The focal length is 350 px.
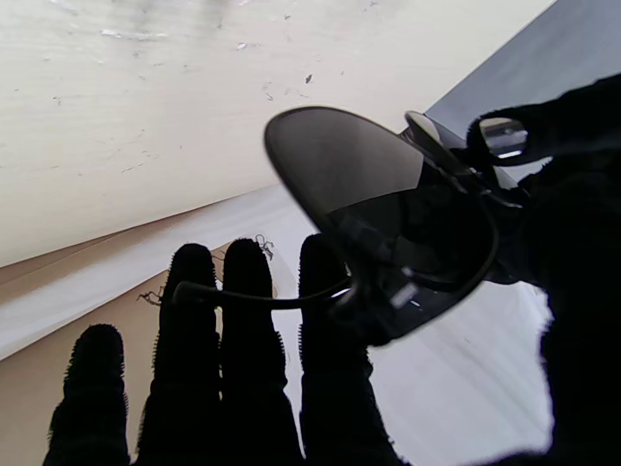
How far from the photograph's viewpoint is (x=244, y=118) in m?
0.38

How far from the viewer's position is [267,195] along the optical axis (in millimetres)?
640

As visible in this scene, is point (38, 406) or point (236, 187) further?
point (236, 187)

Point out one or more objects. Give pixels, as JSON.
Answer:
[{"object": "glasses", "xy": [374, 188]}]

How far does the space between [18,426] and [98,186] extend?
0.791ft

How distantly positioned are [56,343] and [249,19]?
37.4cm

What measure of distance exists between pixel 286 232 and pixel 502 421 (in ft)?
1.60

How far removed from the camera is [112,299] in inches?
15.77

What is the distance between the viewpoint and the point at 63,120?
23.3 cm

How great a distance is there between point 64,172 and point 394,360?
1.793ft

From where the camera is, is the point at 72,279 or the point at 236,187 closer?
the point at 72,279

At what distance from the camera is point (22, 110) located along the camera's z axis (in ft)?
0.67

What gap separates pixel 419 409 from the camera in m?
0.58

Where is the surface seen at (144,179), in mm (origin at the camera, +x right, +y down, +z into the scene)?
(-179, -58, 365)

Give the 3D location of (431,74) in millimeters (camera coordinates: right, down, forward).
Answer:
(206, -273, 630)

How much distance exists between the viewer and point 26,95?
199mm

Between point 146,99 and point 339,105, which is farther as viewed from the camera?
point 339,105

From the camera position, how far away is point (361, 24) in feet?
1.20
